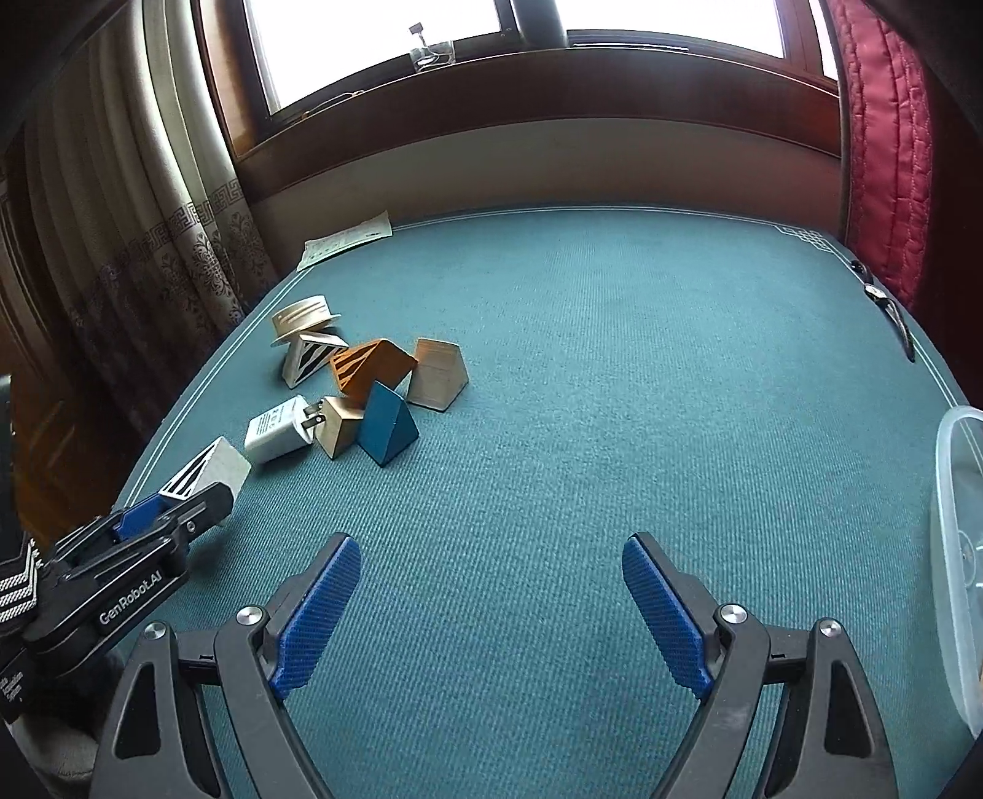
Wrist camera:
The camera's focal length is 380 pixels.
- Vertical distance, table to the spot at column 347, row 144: 0.149 metres
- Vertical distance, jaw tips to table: 0.029 metres
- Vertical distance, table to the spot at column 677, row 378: 0.000 metres
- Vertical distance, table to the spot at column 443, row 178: 0.046 metres
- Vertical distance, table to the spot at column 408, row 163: 0.083 metres
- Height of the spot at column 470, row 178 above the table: 0.039 metres
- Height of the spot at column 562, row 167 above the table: 0.043 metres
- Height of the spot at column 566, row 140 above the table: 0.084 metres
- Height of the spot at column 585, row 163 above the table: 0.048 metres
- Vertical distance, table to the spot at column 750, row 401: 0.000 metres
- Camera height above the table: 0.150 metres
